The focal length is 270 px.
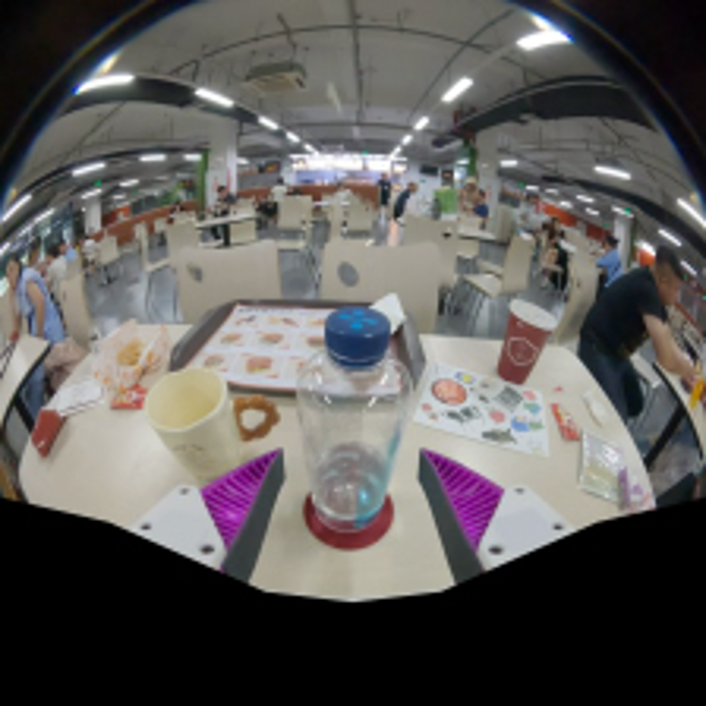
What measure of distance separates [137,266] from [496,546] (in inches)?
248.28

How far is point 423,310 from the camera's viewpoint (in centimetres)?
79.3

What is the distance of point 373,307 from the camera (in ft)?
1.819

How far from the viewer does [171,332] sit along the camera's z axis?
0.511m

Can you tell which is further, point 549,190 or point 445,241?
point 549,190

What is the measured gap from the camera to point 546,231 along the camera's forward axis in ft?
11.568

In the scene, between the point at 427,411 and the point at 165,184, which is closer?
the point at 427,411

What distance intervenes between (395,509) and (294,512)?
4.04 inches

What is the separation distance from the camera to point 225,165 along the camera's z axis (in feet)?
16.109

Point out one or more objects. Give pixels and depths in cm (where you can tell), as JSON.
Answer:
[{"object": "pale yellow cup", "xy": [193, 414], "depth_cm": 26.9}, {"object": "red coaster", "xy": [351, 537], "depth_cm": 21.8}, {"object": "desk", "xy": [111, 480]}, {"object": "clear water bottle", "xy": [354, 427]}, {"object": "person", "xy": [641, 316]}, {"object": "red paper cup", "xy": [524, 341], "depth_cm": 37.3}]

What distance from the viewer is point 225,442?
235 mm

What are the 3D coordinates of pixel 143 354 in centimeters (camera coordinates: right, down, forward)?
(-35.2, 0.5, 35.7)

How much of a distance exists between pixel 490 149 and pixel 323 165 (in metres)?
4.606

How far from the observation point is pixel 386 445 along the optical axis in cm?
14.1

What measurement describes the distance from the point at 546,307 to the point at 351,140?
259.72 inches

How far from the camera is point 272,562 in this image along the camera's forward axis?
0.189 m

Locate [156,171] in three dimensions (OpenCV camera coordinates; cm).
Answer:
(-549.2, -496.7, 466.2)

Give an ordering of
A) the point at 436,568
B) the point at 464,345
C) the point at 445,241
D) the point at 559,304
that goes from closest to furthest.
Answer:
the point at 436,568 < the point at 464,345 < the point at 445,241 < the point at 559,304
